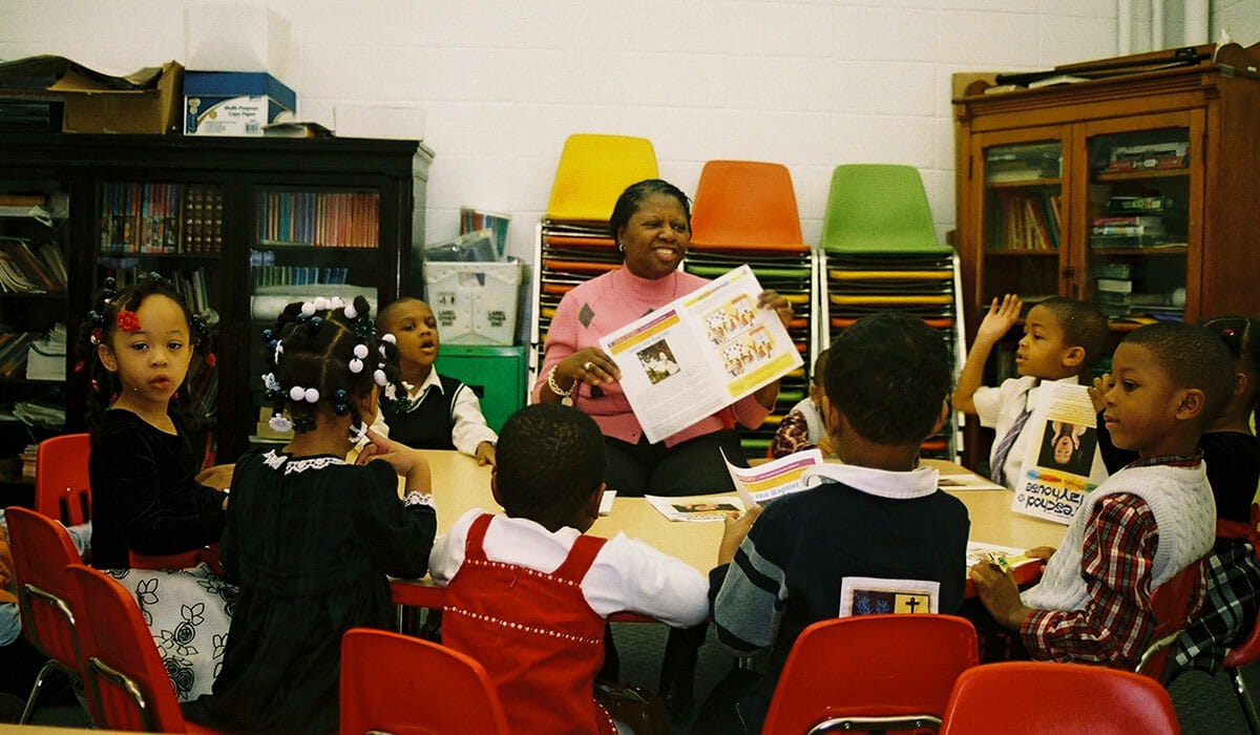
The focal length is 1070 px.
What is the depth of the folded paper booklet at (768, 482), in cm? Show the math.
Edge pixels: (729, 473), (823, 461)
Actual size ≈ 18.7 cm
Size in the image = sqrt((823 - 729)^2 + (473 - 461)^2) = 95 px
Depth = focal length * actual size / size in the image = 1070 * 18.7 / 95 = 210.6 cm
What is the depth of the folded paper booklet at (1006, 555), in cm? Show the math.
Edge pixels: (966, 556), (1038, 558)
Actual size ≈ 12.9 cm
Size in the image = sqrt((1038 - 966)^2 + (558 - 556)^2) = 72 px
Depth = focal length * actual size / size in the image = 1070 * 12.9 / 72 = 191.7 cm
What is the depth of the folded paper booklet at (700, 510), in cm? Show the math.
Edge pixels: (652, 507), (742, 507)
Actual size ≈ 19.2 cm
Size in the image = 742 - 652 = 90 px
Depth = focal length * actual size / size in the image = 1070 * 19.2 / 90 = 228.3 cm
